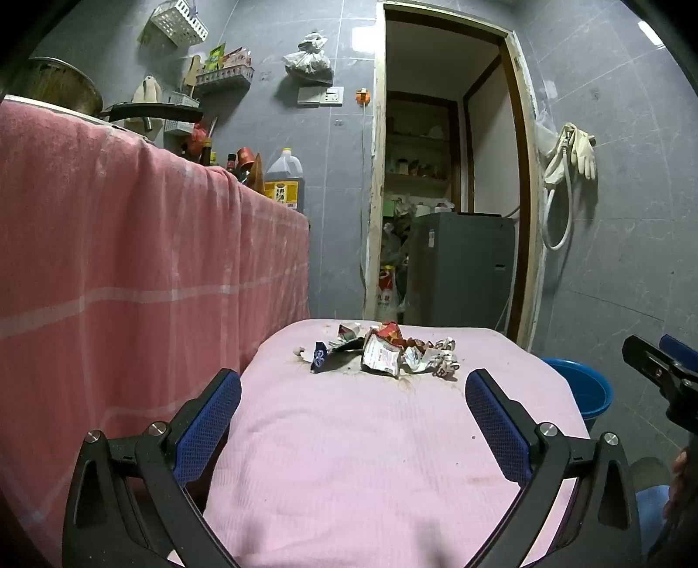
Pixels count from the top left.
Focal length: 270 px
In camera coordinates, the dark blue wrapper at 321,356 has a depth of 314 mm.
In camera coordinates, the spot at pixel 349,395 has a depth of 271 mm.
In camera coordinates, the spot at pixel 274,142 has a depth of 836 mm.
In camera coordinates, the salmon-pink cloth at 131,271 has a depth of 140 mm.
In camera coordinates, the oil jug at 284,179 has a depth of 791 mm.
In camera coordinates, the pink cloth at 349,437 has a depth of 214 mm.
